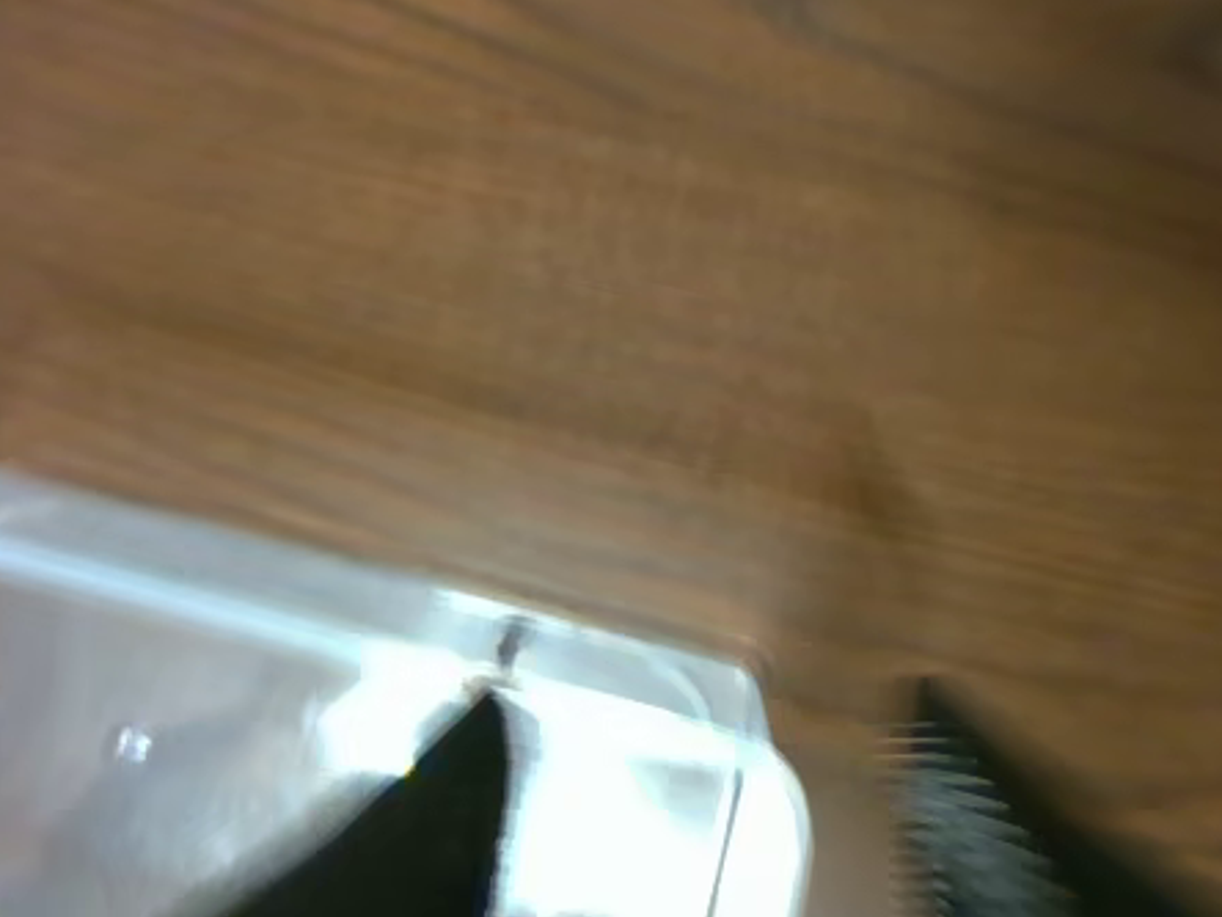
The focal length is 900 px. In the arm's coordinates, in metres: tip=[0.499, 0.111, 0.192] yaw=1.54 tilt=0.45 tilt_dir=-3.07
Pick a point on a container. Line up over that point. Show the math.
Container: at (136, 684)
Spot straight below the gripper: (737, 536)
Offset right in the picture ≈ -0.209 m
Offset up in the picture ≈ -0.054 m
Picture right, in the arm's axes = (cos(yaw), sin(yaw)) = (cos(1.54), sin(1.54)) = (0.031, 1.000)
Picture up, in the arm's axes = (-sin(yaw), cos(yaw)) = (-1.000, 0.031)
Move = offset right · picture right + offset up · picture up = -0.209 · (0.031, 1.000) + (-0.054) · (-1.000, 0.031) = (0.048, -0.211) m
New position = tip + move = (0.499, 0.111) + (0.048, -0.211) = (0.547, -0.100) m
Distance to move = √(0.048² + (-0.211)²) = 0.216 m
Lined up to begin with (within 0.02 m)? 0.216 ≥ 0.02, so no
